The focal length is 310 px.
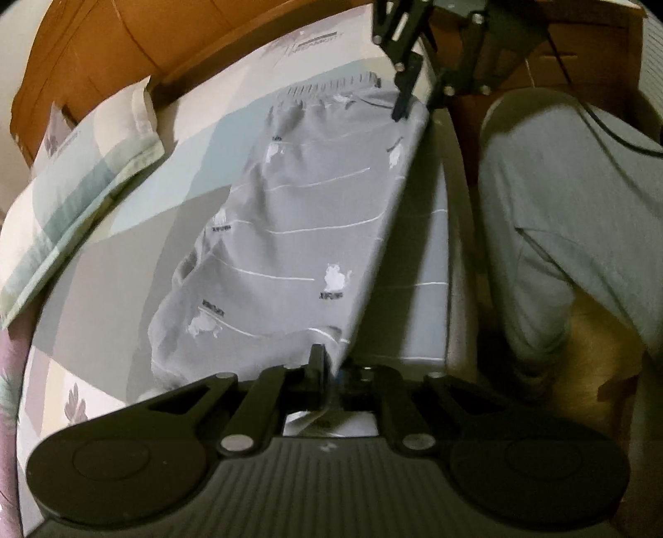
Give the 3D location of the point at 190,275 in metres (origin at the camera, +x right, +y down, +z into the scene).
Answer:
(-0.111, -0.003, 0.231)

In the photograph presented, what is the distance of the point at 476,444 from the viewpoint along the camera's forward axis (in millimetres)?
54

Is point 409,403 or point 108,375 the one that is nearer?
point 409,403

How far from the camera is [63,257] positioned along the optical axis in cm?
51.6

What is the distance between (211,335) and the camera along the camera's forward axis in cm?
20.6

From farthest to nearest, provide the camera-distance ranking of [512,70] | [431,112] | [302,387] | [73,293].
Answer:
[73,293] → [431,112] → [512,70] → [302,387]

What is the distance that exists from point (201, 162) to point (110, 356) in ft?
0.918

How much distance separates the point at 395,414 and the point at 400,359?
3.55 inches

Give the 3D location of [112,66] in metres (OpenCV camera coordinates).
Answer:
(-0.648, -0.637, 0.583)

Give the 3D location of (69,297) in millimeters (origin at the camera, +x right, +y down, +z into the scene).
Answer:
(-508, 38, 446)

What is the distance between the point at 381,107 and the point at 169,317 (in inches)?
10.04

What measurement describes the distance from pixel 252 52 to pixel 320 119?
504 millimetres

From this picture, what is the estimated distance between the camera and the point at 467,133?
0.571m

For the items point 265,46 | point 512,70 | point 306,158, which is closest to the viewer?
point 512,70

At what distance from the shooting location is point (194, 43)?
56.1cm

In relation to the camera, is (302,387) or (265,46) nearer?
(302,387)

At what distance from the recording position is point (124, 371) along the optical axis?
266mm

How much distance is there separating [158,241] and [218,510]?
1.193 feet

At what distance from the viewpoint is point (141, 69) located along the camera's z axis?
61.2 centimetres

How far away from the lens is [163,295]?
0.926ft

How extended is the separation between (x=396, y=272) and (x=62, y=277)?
0.751 m

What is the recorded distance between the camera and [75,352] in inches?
13.65

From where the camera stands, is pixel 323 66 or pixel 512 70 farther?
pixel 323 66
